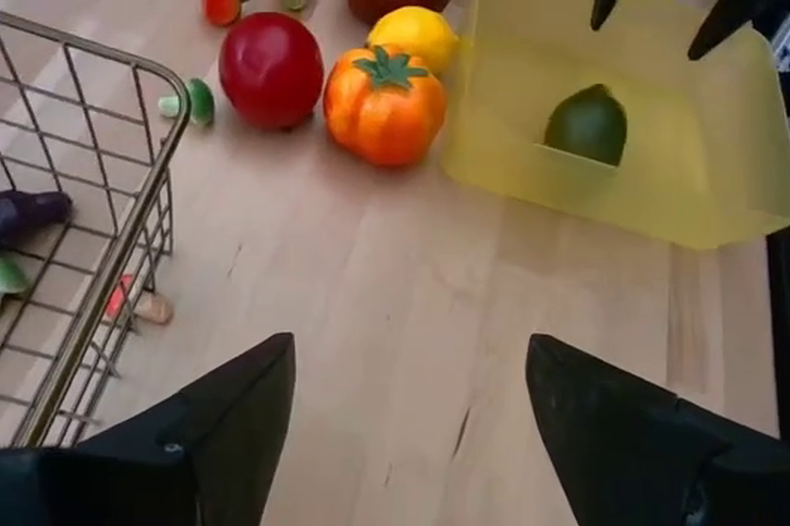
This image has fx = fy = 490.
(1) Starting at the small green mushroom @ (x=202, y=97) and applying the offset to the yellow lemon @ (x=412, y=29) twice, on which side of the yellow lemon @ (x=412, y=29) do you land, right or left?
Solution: right
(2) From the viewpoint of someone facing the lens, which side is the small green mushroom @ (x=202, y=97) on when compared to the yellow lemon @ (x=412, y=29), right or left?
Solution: right
